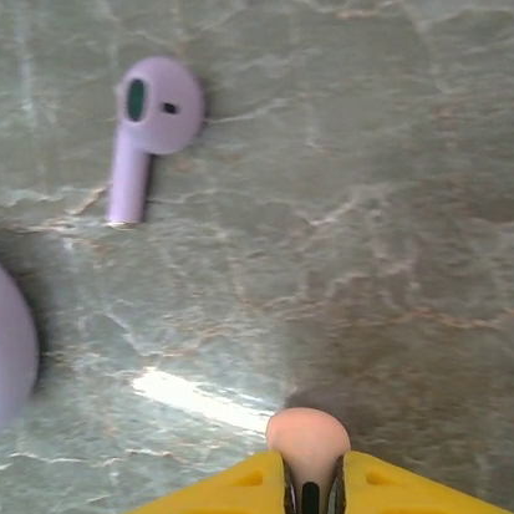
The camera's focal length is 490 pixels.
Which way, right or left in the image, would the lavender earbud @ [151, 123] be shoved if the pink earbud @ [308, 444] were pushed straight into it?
left
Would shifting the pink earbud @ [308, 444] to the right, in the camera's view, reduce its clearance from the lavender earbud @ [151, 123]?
no
